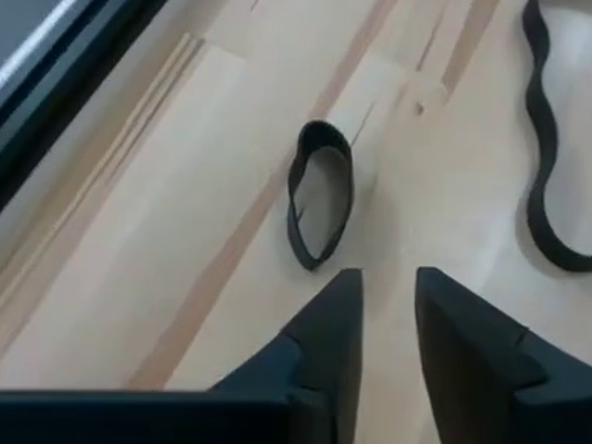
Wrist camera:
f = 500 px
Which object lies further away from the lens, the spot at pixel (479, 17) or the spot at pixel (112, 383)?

I think the spot at pixel (479, 17).

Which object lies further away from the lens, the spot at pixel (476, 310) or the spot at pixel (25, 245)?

I think the spot at pixel (25, 245).

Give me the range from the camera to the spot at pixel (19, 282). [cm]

Somewhere near 19.9 centimeters.

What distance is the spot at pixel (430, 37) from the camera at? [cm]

The spot at pixel (430, 37) sits about 21.9 centimeters away.

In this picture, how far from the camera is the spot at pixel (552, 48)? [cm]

Looks like 21.2 centimeters.

